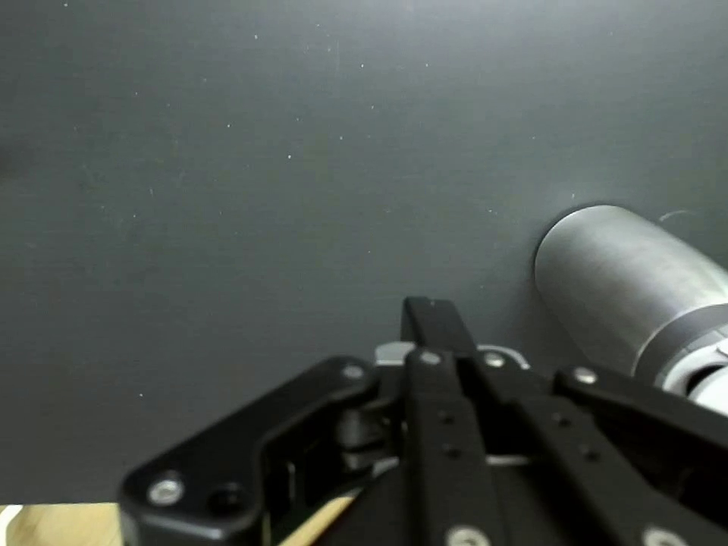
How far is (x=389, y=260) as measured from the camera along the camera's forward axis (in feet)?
1.566

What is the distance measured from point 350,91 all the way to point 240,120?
0.304 feet

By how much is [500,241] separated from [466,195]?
1.88 inches

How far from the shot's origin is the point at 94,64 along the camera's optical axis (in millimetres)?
445

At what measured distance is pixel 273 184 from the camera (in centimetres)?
46.5

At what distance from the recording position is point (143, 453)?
562 millimetres

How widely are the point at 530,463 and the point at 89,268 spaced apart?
1.625ft

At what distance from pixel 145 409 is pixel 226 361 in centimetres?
10.6

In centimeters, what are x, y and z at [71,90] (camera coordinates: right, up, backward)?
(-24.4, 15.3, -45.3)

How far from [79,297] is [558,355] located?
44.0cm

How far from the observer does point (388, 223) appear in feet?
1.532

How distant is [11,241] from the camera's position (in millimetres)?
499

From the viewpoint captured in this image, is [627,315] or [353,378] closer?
[353,378]

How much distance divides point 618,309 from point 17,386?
553 millimetres

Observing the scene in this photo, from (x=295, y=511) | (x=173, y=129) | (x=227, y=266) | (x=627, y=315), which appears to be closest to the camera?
(x=295, y=511)

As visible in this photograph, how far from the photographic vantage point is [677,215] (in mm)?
447

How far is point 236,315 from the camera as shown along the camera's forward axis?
50.5 centimetres

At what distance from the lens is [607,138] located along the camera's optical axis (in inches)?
17.06

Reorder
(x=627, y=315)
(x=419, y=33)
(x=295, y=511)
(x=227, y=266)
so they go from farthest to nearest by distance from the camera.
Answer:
(x=227, y=266) → (x=419, y=33) → (x=627, y=315) → (x=295, y=511)

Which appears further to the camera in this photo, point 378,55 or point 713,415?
point 378,55

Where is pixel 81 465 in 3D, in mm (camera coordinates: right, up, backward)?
(-300, -205, -574)

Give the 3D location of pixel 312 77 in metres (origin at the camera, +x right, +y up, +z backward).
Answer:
(-0.041, 0.154, -0.436)

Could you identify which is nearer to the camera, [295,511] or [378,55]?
[295,511]
